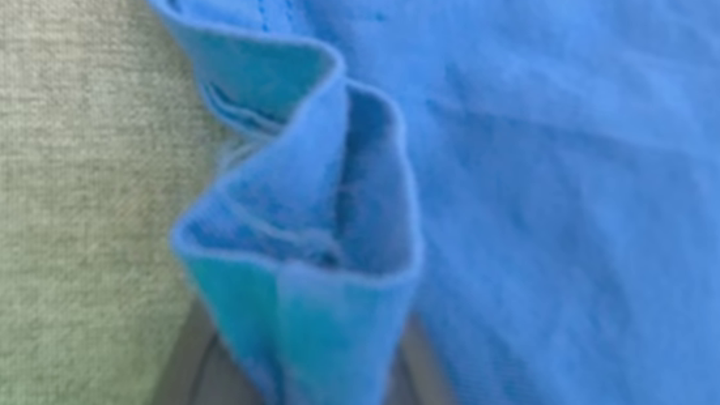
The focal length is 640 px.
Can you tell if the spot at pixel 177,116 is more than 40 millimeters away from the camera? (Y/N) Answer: Y.
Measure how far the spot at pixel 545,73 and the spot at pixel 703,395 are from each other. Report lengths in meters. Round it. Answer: About 0.05 meters.
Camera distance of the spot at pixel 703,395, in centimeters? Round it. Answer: About 10 centimeters.
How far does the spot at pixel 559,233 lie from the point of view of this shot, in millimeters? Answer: About 100 millimeters.
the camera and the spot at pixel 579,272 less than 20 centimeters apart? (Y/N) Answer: Y.
